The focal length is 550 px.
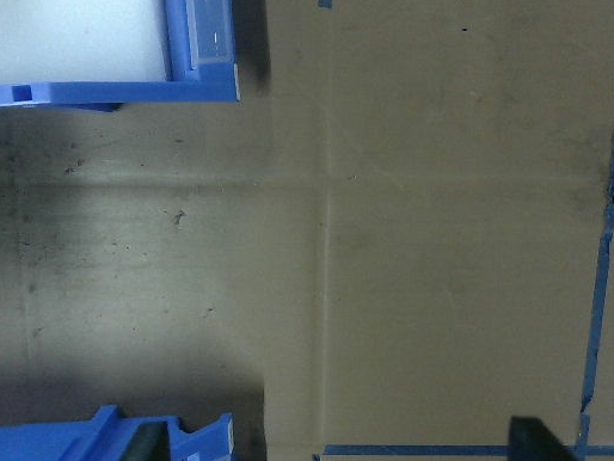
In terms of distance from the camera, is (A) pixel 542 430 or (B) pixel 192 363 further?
(B) pixel 192 363

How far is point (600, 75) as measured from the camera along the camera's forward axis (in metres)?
0.44

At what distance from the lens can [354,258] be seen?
46.1 cm

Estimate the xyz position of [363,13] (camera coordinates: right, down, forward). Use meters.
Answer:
(0.044, -0.167, 0.427)

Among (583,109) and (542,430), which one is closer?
(542,430)

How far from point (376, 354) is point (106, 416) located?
23.4 cm

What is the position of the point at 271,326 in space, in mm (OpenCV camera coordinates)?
(-30, 82, 470)

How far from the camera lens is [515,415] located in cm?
49.0

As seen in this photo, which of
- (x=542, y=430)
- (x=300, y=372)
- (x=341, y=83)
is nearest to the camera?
(x=542, y=430)

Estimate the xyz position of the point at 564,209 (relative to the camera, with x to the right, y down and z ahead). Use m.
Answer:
(0.212, -0.017, 0.458)

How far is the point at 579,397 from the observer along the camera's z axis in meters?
0.49

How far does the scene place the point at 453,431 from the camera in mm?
492

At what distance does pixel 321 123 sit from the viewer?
44.1 cm

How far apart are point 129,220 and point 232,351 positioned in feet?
0.46

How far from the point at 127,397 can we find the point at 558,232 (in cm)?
39.3

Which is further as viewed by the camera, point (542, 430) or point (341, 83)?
point (341, 83)

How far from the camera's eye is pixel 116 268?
45.8cm

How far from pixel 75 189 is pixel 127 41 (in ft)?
0.41

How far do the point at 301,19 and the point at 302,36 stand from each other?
0.041ft

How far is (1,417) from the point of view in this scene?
1.573 ft

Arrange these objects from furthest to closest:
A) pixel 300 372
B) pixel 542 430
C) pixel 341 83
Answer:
pixel 300 372, pixel 341 83, pixel 542 430

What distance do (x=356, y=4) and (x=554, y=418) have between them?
392mm

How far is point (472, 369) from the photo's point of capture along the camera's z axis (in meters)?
0.48
